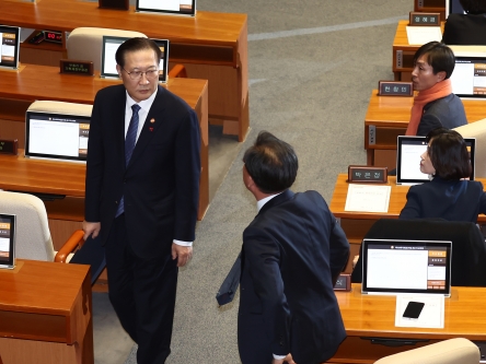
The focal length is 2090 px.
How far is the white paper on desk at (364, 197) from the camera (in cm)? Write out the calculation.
Endpoints: (346, 196), (389, 199)
Real size ≈ 20.4 cm
Size in the image = sqrt((389 - 346)^2 + (199 - 196)^2) = 43 px
Depth = focal length * real size / size in the image = 2090 * 20.4 / 43 = 991.5 cm
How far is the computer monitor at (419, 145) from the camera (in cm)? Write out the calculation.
Endpoints: (396, 159), (475, 161)
Real size ≈ 37.1 cm
Size in the image = sqrt((475 - 396)^2 + (161 - 159)^2) = 79 px
Depth = focal length * real size / size in the image = 2090 * 37.1 / 79 = 981.5 cm
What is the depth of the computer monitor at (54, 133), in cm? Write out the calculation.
Endpoints: (25, 137), (88, 136)
Real size ≈ 30.7 cm
Size in the image = sqrt((88 - 25)^2 + (137 - 136)^2) = 63 px
Depth = focal length * real size / size in the image = 2090 * 30.7 / 63 = 1018.5 cm
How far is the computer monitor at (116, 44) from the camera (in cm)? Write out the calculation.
Endpoints: (101, 56), (168, 60)
Real size ≈ 37.4 cm
Size in the image = sqrt((168 - 101)^2 + (60 - 56)^2) = 67 px
Depth = focal length * real size / size in the image = 2090 * 37.4 / 67 = 1166.7 cm
